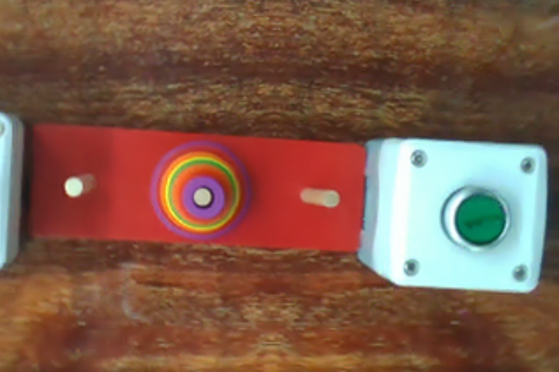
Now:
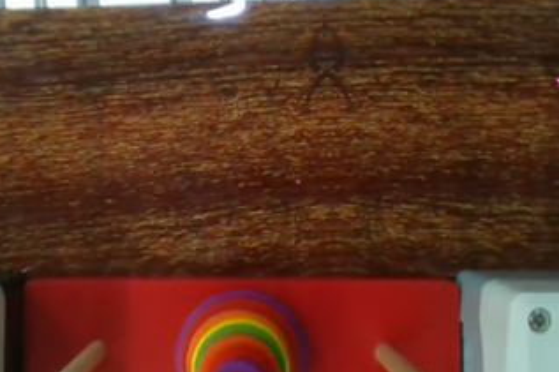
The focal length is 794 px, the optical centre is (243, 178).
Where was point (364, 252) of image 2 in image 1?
[297, 122]
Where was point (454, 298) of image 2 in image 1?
[361, 159]
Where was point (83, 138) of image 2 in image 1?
[83, 16]
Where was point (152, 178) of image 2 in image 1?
[136, 53]
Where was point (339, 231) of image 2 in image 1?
[279, 105]
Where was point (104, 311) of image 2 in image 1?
[95, 152]
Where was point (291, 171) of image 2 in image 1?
[246, 56]
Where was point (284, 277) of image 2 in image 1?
[236, 135]
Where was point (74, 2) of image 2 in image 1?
out of view
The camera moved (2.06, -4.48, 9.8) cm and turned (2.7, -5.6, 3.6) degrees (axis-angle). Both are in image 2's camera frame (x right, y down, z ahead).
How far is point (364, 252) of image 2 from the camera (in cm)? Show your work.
Match in image 1: (297, 122)
Lens distortion: small
With the camera's turn undone = (297, 122) rotated by (-2.7, 5.6, -3.6) degrees = (373, 153)
Disparity in y = 153 - 252 = -99 px
Pixels from centre = 153 - 178 = -25 px
Depth = (focal length * move down - pixels from centre * move ahead) / disparity = (794 * (-4.48) - (-25) * 9.8) / (-99) = (-3557.12 - (-245)) / (-99) = -3312.12 / (-99) = 33.5 cm
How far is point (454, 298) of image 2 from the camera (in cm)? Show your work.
Match in image 1: (361, 159)
Lens distortion: small
With the camera's turn undone = (361, 159) rotated by (-2.7, 5.6, -3.6) degrees = (441, 186)
Disparity in y = 186 - 298 = -112 px
Pixels from centre = 186 - 178 = 8 px
Depth = (focal length * move down - pixels from centre * move ahead) / disparity = (794 * (-4.48) - 8 * 9.8) / (-112) = (-3557.12 - 78.4) / (-112) = -3635.52 / (-112) = 32.5 cm
